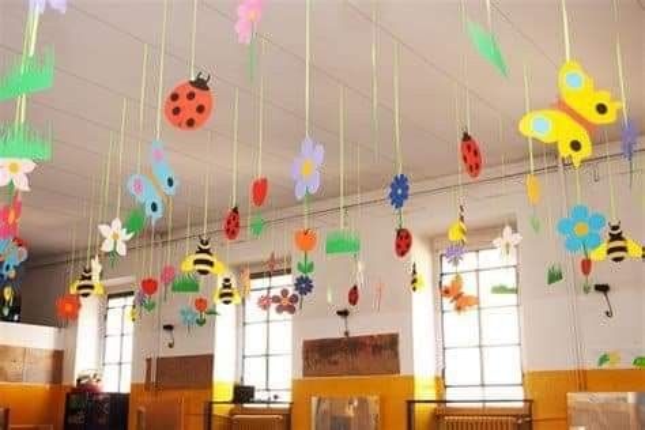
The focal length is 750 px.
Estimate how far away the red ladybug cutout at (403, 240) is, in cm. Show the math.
Edges: (402, 227), (402, 257)
Real size ~ 21.4 cm
Apparent size = 257 - 227 = 30 px
Depth = focal length * real size / apparent size = 750 * 21.4 / 30 = 535.0 cm
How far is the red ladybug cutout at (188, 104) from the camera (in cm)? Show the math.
Edges: (199, 72), (199, 128)
Real size ~ 24.4 cm
Apparent size = 128 - 72 = 56 px
Depth = focal length * real size / apparent size = 750 * 24.4 / 56 = 326.8 cm
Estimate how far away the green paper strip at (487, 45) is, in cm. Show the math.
Edges: (474, 21), (503, 75)
Real size ~ 23.8 cm
Apparent size = sqrt((503 - 474)**2 + (75 - 21)**2) = 61 px
Depth = focal length * real size / apparent size = 750 * 23.8 / 61 = 292.6 cm
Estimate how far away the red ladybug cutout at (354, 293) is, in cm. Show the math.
Edges: (355, 284), (352, 306)
Real size ~ 22.2 cm
Apparent size = sqrt((355 - 352)**2 + (306 - 284)**2) = 22 px
Depth = focal length * real size / apparent size = 750 * 22.2 / 22 = 756.8 cm
